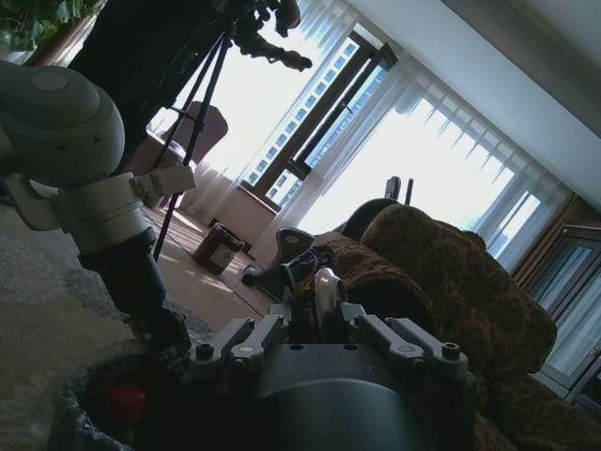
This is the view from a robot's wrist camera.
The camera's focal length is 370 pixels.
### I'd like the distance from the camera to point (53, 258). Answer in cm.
122.6 centimetres.

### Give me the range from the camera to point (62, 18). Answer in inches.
101.4 inches.

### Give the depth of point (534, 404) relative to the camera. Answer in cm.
133.0 centimetres.

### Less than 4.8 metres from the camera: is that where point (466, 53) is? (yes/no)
Yes.

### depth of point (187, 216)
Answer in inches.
122.1 inches.

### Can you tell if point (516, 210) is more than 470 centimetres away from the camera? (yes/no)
No.

